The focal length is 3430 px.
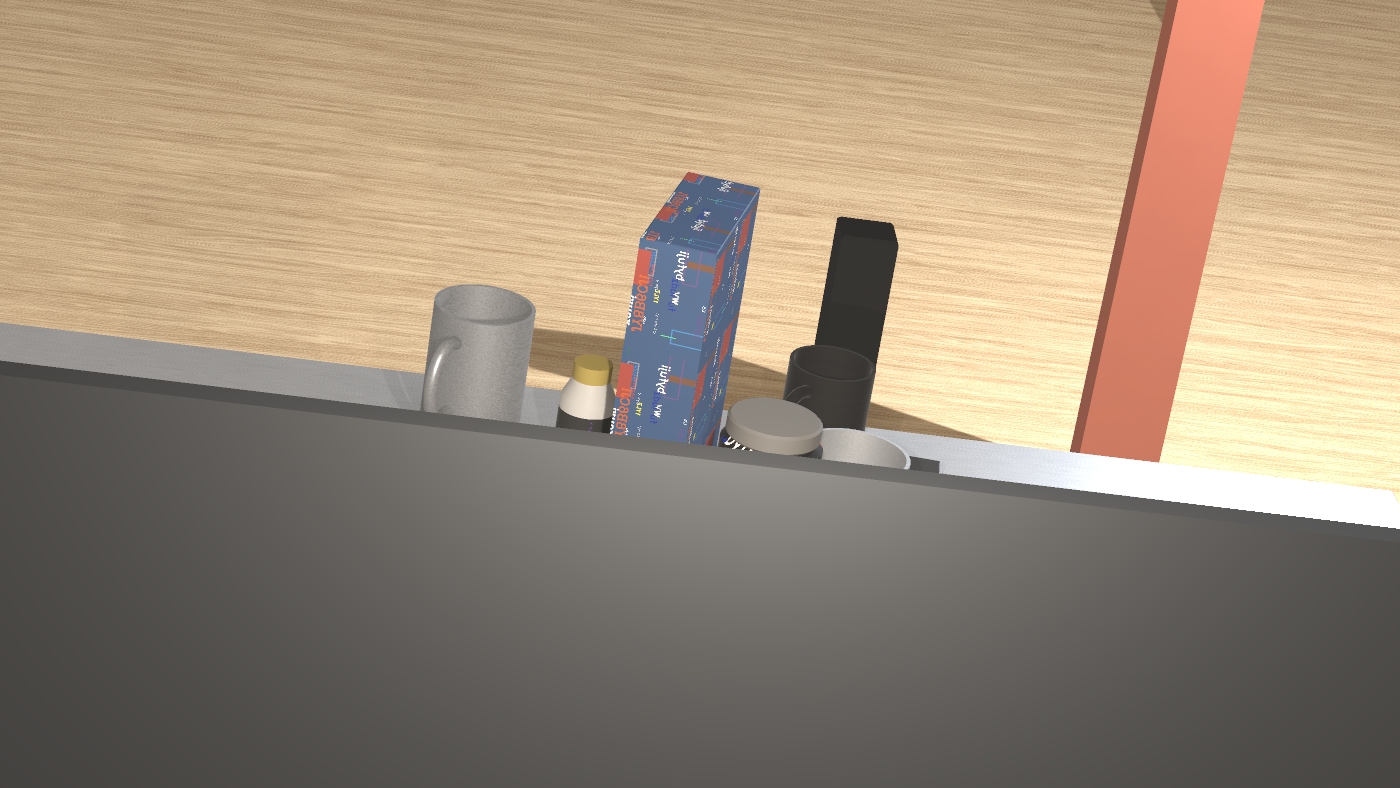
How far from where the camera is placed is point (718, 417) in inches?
106.60

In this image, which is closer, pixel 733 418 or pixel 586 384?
pixel 733 418

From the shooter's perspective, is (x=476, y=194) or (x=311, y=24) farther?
(x=311, y=24)

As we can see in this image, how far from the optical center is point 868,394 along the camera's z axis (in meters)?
2.734

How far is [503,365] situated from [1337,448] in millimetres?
2209

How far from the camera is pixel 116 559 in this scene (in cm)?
203.6

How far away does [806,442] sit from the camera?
243.1 centimetres

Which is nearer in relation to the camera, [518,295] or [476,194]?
[518,295]

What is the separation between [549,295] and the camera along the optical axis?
4685mm

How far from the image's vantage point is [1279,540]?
2063 mm

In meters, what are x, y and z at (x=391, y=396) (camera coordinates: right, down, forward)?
(-0.246, 0.002, 2.740)

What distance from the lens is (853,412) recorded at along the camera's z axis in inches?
107.38

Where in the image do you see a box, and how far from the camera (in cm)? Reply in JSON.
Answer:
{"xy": [685, 312], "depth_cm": 252.7}

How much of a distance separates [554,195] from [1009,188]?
0.770 m

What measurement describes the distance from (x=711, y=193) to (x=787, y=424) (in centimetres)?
25.3

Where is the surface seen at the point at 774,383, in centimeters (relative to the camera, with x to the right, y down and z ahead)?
(9.8, -1.4, 452.8)

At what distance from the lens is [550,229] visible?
4908 millimetres

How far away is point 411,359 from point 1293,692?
8.002ft
